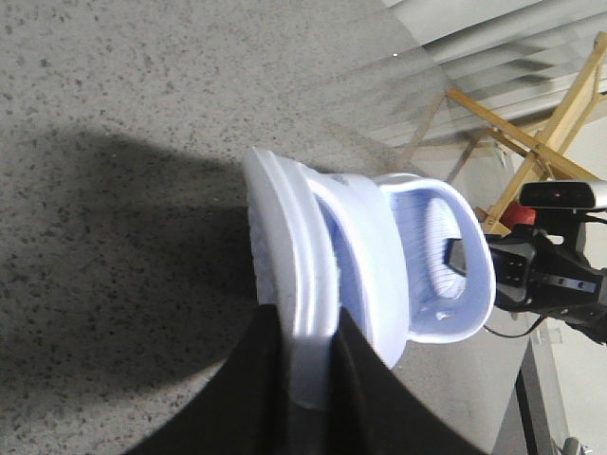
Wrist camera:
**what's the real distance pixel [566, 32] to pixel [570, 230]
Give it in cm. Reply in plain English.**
Estimated: 60.0 cm.

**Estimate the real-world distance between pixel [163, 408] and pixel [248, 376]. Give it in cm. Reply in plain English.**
roughly 13.5 cm

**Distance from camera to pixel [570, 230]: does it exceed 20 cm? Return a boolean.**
True

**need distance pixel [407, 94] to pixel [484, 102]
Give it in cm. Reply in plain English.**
Straight line: 56.9 cm.

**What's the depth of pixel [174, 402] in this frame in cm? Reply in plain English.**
20.0 cm, roughly.

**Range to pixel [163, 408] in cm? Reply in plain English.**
That's 19.5 cm.

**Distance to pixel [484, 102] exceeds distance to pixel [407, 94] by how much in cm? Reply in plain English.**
Around 48.0 cm, I think.

